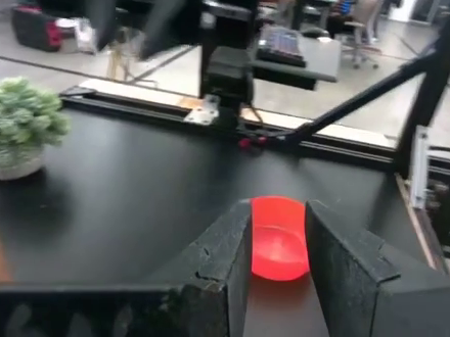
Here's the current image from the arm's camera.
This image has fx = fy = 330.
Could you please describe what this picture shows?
A robot gripper's dark fingers are in front of a red bowl on a black tabletop, with a potted green plant to the left and an office-like room in the background.

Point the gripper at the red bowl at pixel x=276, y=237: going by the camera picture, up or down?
Down

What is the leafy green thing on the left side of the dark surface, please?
A small potted plant.

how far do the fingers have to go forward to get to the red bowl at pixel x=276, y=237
0.300m

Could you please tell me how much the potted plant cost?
I'm sorry, but the plant's price can't be told from this photo.

